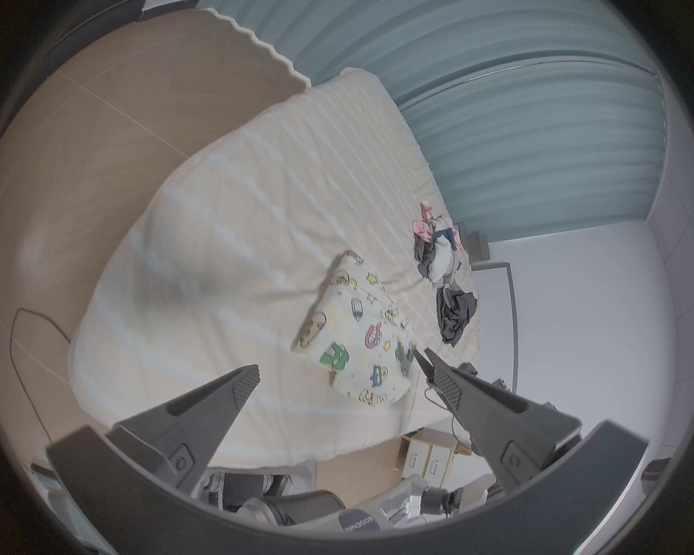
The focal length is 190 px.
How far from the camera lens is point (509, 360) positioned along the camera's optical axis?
120.0 centimetres

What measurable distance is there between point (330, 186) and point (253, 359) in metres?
0.328

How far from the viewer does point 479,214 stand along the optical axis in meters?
1.592

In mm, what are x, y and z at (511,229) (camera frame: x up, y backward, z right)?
(525, -1591, 1787)

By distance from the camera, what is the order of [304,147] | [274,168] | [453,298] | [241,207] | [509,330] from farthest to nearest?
[509,330] → [453,298] → [304,147] → [274,168] → [241,207]

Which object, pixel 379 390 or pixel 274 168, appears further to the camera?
pixel 379 390

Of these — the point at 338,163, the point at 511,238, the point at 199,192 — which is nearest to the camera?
the point at 199,192

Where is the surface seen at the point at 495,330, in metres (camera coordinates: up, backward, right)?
(-0.481, -1.399, 1.349)

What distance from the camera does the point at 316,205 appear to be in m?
0.320

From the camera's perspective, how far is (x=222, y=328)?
18.2cm

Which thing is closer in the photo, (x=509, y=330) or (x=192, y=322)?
(x=192, y=322)

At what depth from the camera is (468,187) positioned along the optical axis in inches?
53.63

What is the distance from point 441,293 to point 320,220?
2.378 feet

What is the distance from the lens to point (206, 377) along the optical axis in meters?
0.158

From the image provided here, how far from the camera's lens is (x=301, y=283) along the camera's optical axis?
27.6 centimetres

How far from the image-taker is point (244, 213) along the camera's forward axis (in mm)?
221

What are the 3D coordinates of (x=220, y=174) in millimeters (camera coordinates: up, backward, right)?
(136, -199, -166)

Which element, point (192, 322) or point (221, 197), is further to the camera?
point (221, 197)

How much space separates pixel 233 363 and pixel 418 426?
0.733m

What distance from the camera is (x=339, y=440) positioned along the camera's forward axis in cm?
28.3

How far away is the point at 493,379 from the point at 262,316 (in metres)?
1.848

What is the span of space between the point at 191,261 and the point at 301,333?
17.0cm

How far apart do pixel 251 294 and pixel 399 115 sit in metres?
1.188
